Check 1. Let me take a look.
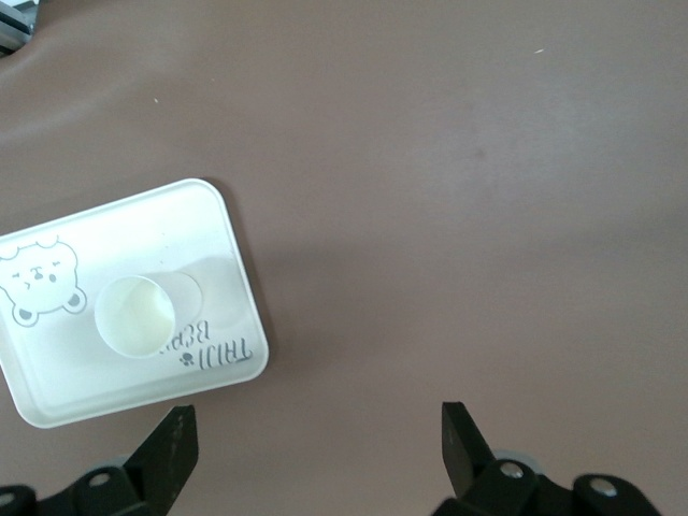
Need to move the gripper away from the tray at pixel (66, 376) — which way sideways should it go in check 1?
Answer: right
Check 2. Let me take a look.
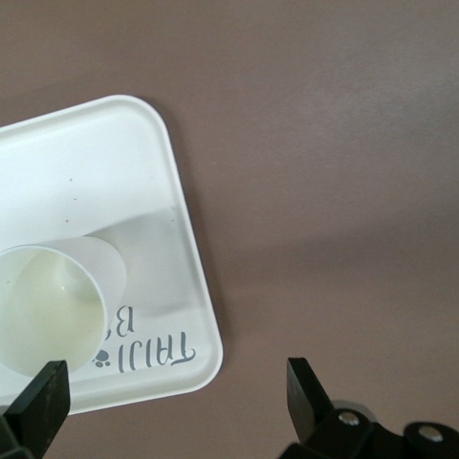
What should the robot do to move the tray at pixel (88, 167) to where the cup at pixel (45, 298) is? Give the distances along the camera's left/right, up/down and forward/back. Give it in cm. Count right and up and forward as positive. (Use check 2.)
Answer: (-3.4, -9.5, +0.8)
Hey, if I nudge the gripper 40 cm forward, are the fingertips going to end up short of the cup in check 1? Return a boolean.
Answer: false
